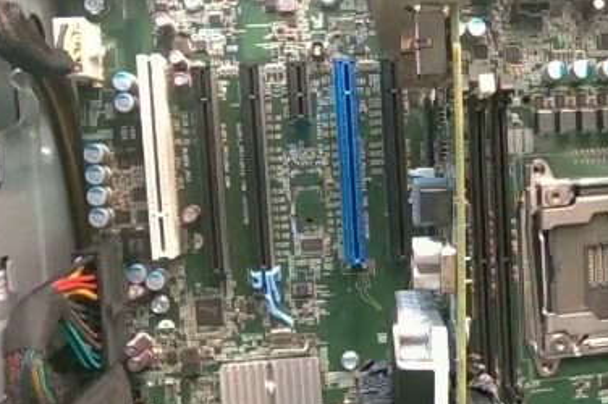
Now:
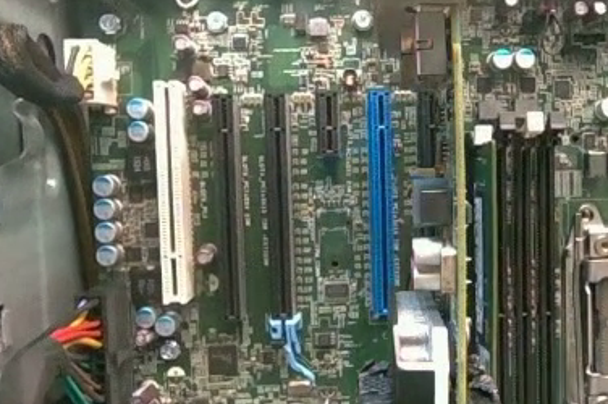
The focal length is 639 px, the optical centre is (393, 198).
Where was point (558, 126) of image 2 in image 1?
[508, 87]
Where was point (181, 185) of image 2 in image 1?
[166, 151]
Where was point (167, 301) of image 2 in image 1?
[156, 257]
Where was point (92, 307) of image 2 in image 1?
[88, 262]
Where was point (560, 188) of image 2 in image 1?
[513, 145]
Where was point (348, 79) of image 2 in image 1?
[316, 51]
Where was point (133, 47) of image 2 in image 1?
[116, 26]
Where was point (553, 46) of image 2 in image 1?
[503, 15]
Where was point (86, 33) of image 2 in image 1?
[73, 12]
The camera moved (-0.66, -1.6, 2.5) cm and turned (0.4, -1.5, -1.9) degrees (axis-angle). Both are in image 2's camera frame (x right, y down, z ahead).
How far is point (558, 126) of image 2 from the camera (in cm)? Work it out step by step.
Match in image 1: (508, 87)
Lens distortion: small
Corrected for the turn = (508, 87) rotated by (-0.4, 1.5, 1.9) degrees = (529, 95)
Shift in y = 95 − 126 = -31 px
Pixels from centre = 95 − 198 = -103 px
Depth = (focal length × move down − pixels from centre × move ahead) / shift = (639 × (-1.6) − (-103) × 2.5) / (-31) = (-1022.4 − (-257.5)) / (-31) = -764.9 / (-31) = 24.7 cm
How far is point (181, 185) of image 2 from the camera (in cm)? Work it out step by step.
Match in image 1: (166, 151)
Lens distortion: small
Corrected for the turn = (166, 151) rotated by (-0.4, 1.5, 1.9) degrees = (186, 149)
Shift in y = 149 − 185 = -36 px
Pixels from centre = 149 − 198 = -49 px
Depth = (focal length × move down − pixels from centre × move ahead) / shift = (639 × (-1.6) − (-49) × 2.5) / (-36) = (-1022.4 − (-122.5)) / (-36) = -899.9 / (-36) = 25.0 cm
